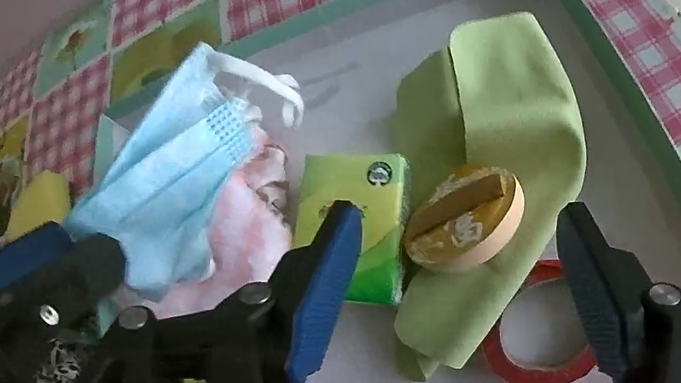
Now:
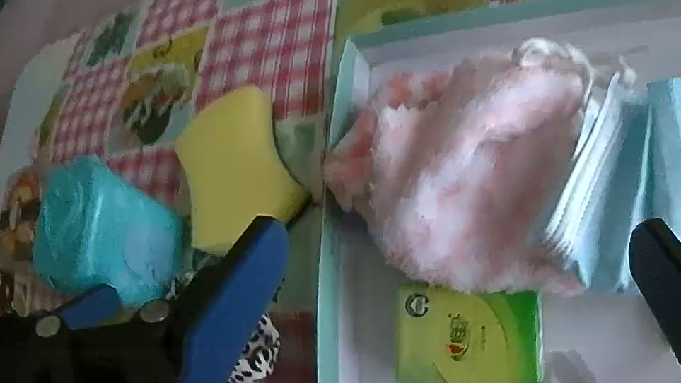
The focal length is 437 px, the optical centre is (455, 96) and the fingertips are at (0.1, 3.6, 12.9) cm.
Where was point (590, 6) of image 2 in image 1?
[302, 31]
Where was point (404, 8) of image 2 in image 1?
[158, 68]
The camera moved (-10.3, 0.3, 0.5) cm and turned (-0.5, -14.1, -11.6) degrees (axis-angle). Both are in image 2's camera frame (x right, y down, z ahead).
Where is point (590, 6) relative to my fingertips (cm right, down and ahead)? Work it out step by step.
In image 1: (302, 31)
Lens distortion: too large to triangulate
Estimated depth: about 24.0 cm
Right of the camera: about 7.8 cm
Down from the camera: about -5.2 cm
From the fingertips = (right, down, depth) - fingertips = (7.8, -5.2, 24.0) - (0.1, 3.6, 12.9) = (7.7, -8.8, 11.1) cm
Would closing now pinch that exact spot? no
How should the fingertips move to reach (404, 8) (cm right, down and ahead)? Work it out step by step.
In image 1: (158, 68)
Lens distortion: too large to triangulate
Estimated depth: about 30.5 cm
Right of the camera: about -3.6 cm
Down from the camera: about -6.3 cm
From the fingertips = (right, down, depth) - fingertips = (-3.6, -6.3, 30.5) - (0.1, 3.6, 12.9) = (-3.7, -9.9, 17.6) cm
Would closing now pinch that exact spot? no
